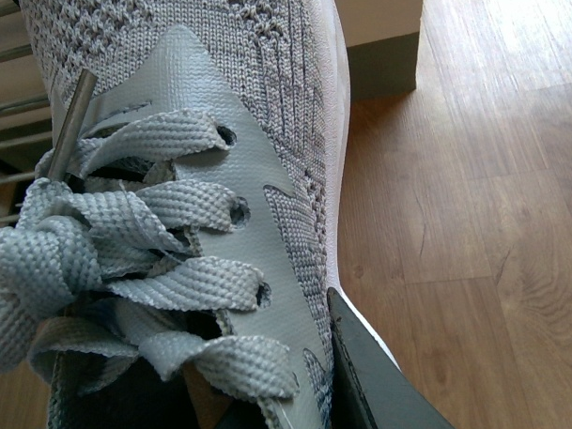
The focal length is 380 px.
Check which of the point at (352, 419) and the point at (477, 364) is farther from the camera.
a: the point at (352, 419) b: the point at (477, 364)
b

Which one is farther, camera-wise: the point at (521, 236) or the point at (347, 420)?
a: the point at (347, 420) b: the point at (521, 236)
b

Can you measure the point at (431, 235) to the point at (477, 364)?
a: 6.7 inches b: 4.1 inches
a

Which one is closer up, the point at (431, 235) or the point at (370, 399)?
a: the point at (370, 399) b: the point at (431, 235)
a

